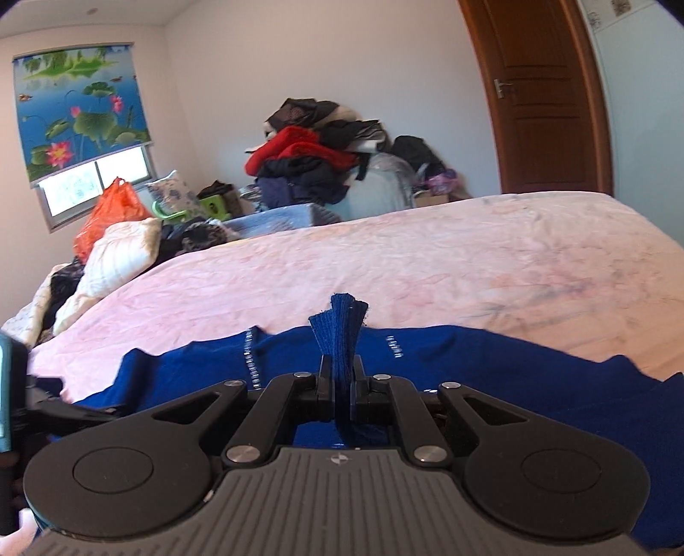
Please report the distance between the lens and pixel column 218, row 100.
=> 245 cm
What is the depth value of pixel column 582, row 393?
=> 18 cm
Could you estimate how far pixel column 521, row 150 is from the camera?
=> 189 cm
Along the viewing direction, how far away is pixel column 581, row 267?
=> 33 cm
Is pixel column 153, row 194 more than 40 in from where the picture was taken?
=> yes
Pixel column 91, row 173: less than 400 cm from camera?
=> yes
